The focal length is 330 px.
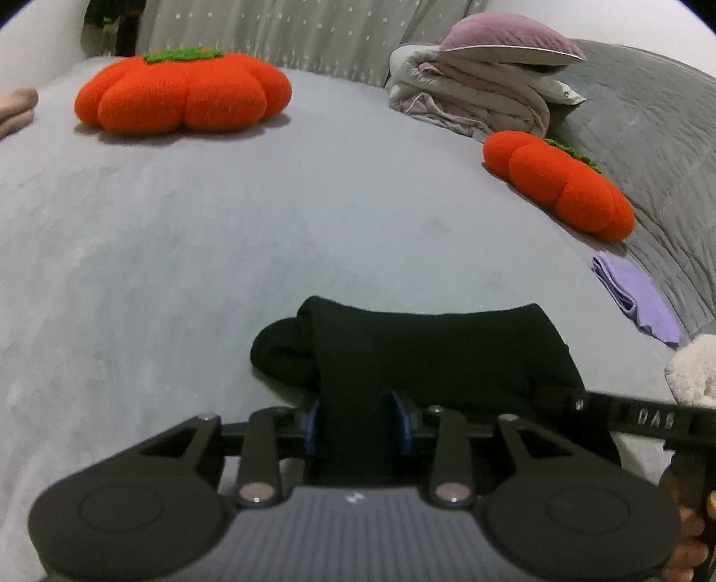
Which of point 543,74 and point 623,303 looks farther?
point 543,74

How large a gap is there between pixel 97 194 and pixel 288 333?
261 mm

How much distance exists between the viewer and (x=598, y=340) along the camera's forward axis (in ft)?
1.004

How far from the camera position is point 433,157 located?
0.569 metres

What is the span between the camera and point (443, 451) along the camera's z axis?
0.076 meters

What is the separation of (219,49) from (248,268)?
2336 millimetres

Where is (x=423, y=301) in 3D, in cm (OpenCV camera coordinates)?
(5.3, -1.1, 25.9)

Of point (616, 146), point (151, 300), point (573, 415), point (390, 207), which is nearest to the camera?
point (573, 415)

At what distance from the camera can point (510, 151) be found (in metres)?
0.556

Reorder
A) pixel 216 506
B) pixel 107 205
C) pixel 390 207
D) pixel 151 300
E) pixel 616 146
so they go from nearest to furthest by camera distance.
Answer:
pixel 216 506 → pixel 151 300 → pixel 107 205 → pixel 390 207 → pixel 616 146

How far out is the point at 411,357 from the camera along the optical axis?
0.569 ft

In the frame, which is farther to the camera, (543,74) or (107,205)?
(543,74)

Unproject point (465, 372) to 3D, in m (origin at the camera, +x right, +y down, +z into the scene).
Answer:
(0.061, 0.032, 0.178)

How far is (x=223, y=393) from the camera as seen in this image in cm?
16.1

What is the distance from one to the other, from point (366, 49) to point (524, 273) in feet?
7.287

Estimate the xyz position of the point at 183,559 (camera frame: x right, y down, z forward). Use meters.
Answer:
(-0.027, 0.039, 0.037)

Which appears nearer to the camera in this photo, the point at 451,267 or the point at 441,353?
the point at 441,353

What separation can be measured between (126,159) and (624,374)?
621 mm

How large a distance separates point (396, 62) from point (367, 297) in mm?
1034

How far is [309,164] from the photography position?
386mm

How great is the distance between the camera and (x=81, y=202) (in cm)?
22.5

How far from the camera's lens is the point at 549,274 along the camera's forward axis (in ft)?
1.221

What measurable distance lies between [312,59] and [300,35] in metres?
0.207
